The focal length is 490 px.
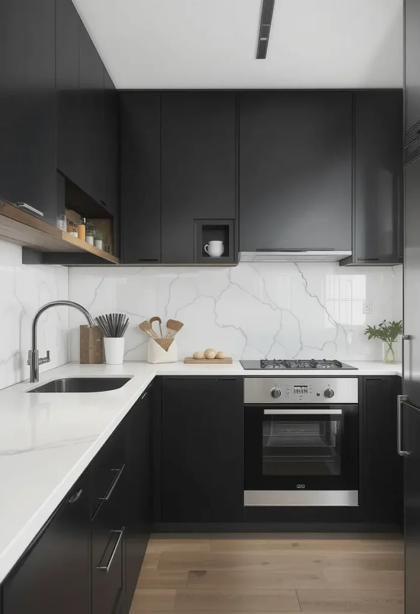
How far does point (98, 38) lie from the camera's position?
245cm

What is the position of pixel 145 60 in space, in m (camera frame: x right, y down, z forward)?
(-0.36, -1.35, 2.68)

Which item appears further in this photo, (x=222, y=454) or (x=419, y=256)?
(x=222, y=454)

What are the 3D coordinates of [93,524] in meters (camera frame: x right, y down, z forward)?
(-0.33, 0.63, 1.41)

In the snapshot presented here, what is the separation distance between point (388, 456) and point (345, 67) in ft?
7.35

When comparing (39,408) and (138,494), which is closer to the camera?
(39,408)

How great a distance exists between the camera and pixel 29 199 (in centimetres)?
157

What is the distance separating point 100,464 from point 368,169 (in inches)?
96.9

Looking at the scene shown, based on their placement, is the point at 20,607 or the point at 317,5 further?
the point at 317,5

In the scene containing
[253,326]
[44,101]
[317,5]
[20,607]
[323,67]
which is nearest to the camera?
[20,607]

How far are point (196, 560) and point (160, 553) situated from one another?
0.21m

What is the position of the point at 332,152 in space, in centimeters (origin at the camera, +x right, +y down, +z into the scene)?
(77, -97, 306)

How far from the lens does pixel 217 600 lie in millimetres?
2207

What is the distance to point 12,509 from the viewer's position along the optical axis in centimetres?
88

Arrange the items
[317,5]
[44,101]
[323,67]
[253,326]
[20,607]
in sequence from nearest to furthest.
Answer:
1. [20,607]
2. [44,101]
3. [317,5]
4. [323,67]
5. [253,326]

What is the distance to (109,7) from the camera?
2.17m

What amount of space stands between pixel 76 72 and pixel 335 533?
280 cm

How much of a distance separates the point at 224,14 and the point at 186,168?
98 cm

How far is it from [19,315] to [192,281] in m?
1.31

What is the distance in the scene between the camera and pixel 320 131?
306 centimetres

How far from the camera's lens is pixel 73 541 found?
3.87 feet

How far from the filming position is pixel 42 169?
1.70 meters

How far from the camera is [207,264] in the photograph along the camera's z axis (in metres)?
3.12
